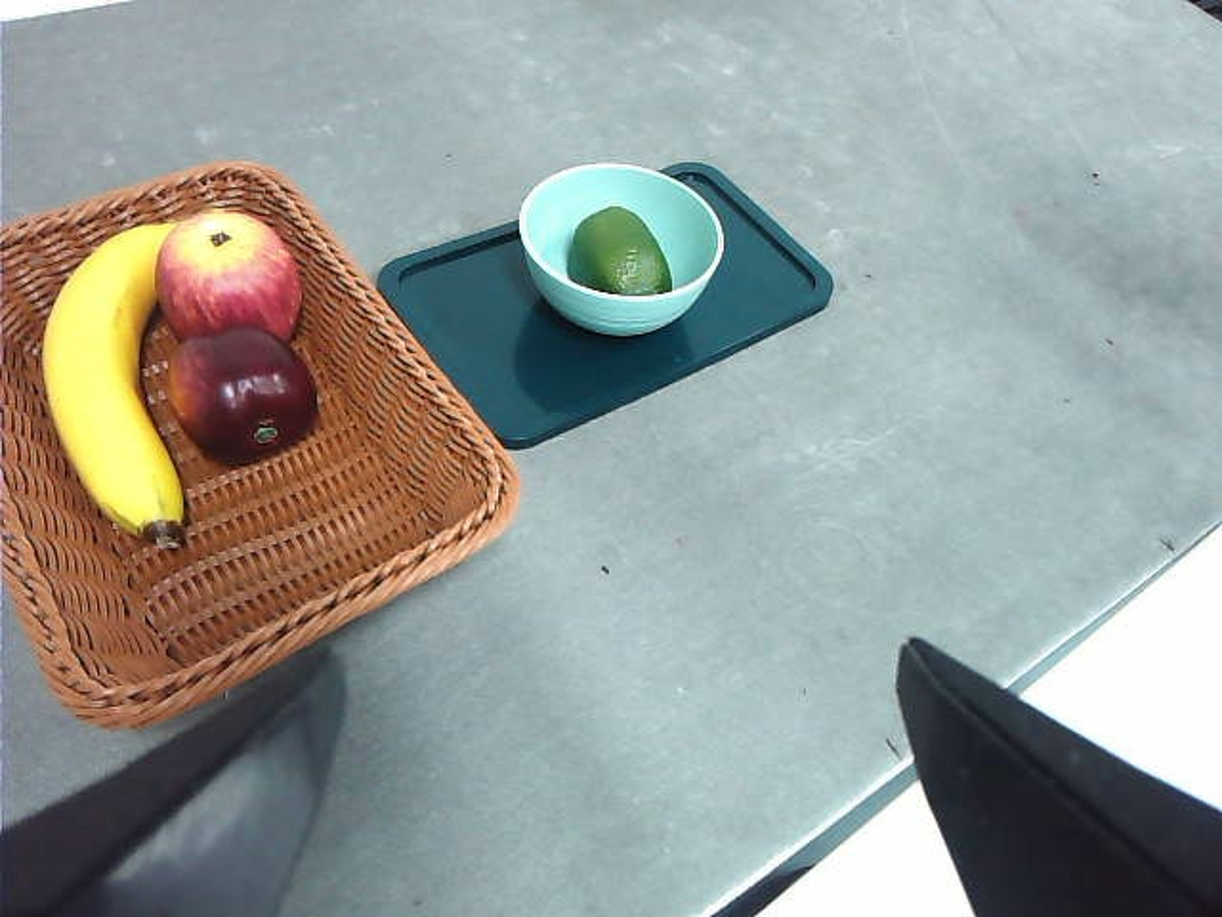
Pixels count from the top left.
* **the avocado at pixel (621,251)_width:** 5.5 cm.
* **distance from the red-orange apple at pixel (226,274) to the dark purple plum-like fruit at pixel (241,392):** 6.5 cm.
